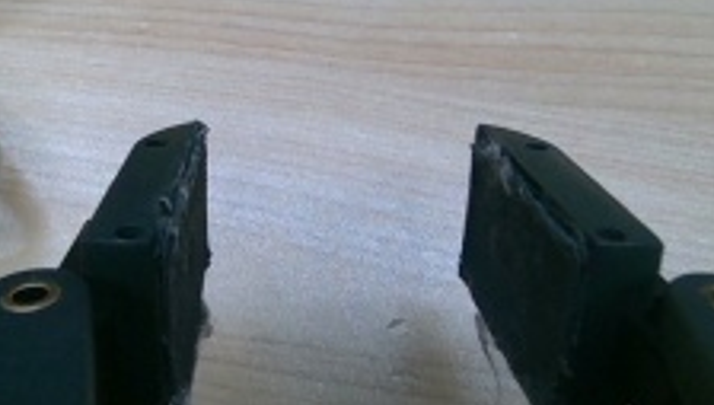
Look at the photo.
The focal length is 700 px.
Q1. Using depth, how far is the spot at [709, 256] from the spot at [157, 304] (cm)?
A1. 10.5 cm

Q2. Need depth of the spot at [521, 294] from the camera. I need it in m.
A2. 0.088 m

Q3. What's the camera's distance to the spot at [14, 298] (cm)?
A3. 6.7 cm

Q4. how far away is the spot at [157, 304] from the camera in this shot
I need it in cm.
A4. 7.3 cm

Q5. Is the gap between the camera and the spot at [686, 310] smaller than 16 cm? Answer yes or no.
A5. yes

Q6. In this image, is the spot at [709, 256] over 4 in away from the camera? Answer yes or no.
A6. yes

